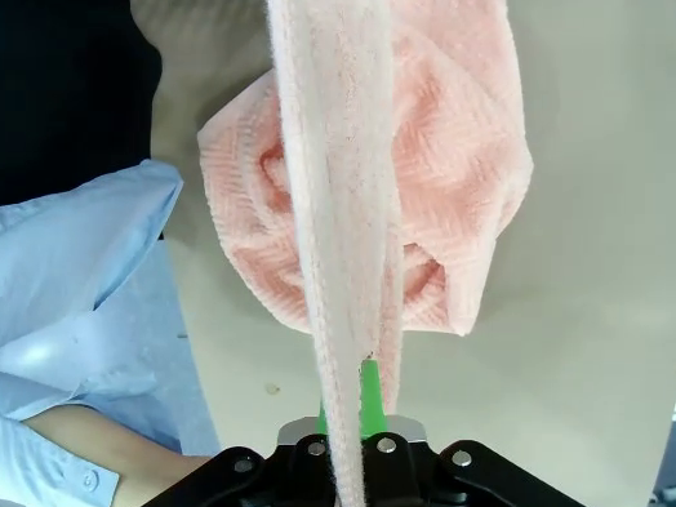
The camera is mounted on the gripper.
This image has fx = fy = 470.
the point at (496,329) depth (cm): 46.3
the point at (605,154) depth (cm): 39.0
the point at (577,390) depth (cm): 45.9
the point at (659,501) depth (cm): 130.9
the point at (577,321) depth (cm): 44.0
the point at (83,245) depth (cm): 37.4
